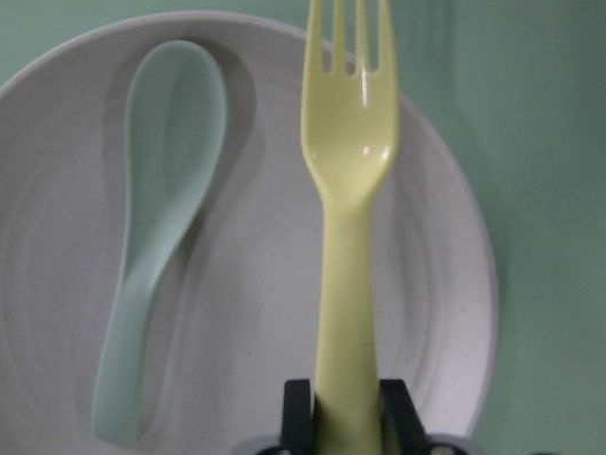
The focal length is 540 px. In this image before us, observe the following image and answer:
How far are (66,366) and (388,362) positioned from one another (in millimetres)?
121

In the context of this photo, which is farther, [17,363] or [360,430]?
[17,363]

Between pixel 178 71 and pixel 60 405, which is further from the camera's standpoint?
pixel 60 405

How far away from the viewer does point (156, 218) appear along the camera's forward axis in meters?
0.192

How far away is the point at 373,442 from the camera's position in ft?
0.461

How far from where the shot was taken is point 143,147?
0.188 meters

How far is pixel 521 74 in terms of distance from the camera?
0.190 m

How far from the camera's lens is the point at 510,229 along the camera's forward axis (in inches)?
7.68

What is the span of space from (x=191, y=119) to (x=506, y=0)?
4.66 inches

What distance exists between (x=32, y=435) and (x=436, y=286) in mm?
160

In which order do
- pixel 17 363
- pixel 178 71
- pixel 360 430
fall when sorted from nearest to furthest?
pixel 360 430, pixel 178 71, pixel 17 363

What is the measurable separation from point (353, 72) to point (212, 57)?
4.9cm

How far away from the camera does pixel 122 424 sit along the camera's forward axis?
20.7 centimetres

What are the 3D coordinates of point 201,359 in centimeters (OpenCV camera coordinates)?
(-3.8, 5.0, 20.2)

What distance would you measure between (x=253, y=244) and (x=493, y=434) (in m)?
0.115

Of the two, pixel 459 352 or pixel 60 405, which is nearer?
pixel 459 352

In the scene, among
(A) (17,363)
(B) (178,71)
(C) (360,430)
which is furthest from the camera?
(A) (17,363)

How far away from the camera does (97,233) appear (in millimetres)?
198

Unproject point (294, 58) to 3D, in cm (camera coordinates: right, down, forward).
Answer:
(-0.3, -5.6, 17.6)

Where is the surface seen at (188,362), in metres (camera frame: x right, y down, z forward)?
(-0.043, 0.051, 0.202)

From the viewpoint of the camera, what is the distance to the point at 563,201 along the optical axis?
0.633ft

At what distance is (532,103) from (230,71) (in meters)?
0.108

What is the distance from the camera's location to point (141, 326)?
19.9 centimetres
